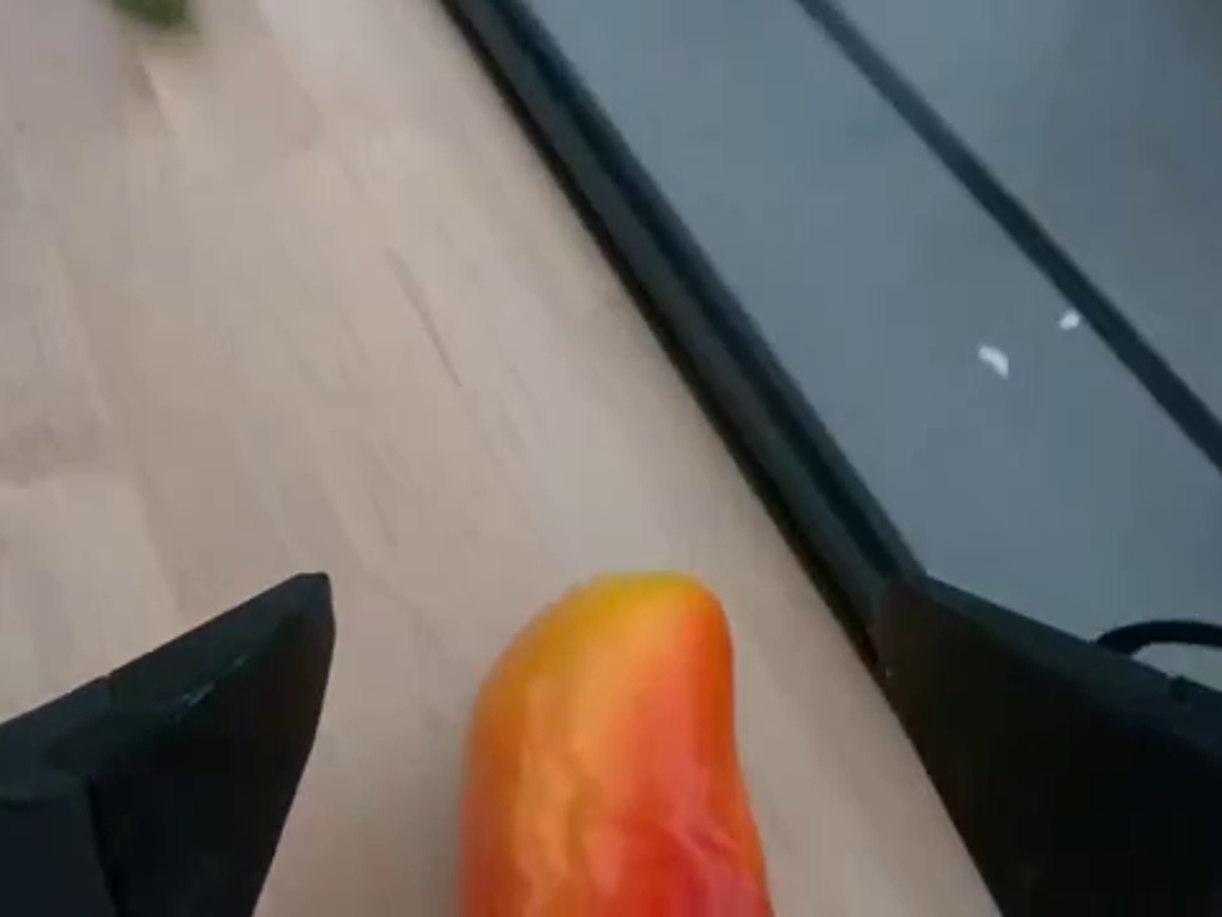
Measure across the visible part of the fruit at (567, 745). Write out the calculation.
Real span ~ 5.5 cm
Edges: (469, 745), (737, 745)
Span in the image = 737 - 469 = 268 px
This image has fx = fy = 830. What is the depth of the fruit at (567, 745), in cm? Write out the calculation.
Depth = focal length * real span / span in the image = 830 * 5.5 / 268 = 17.0 cm
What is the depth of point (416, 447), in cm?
23.7
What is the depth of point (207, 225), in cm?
26.6
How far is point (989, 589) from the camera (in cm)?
112.1
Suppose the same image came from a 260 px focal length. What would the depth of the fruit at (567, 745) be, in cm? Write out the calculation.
Depth = focal length * real span / span in the image = 260 * 5.5 / 268 = 5.3 cm
